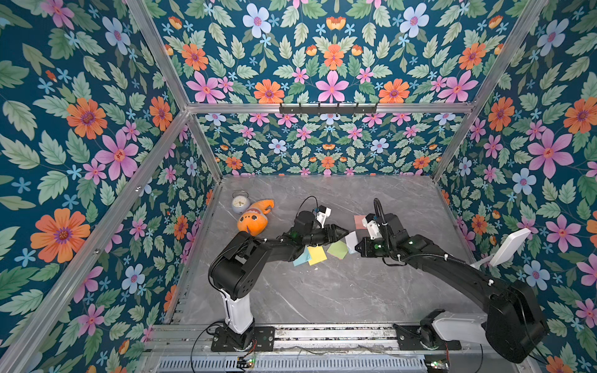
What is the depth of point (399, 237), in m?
0.65
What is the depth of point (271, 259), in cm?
59.9
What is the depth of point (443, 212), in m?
1.09
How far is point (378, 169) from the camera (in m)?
1.23
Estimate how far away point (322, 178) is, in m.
1.22
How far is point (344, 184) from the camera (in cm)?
120.4
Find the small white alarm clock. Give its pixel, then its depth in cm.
(241, 203), 106.4 cm
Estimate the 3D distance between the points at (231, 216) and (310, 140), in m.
0.52
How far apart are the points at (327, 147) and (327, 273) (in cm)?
59.2
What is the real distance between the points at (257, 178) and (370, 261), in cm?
71.7
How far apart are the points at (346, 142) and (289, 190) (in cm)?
37.2
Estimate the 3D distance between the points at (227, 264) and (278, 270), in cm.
42.8
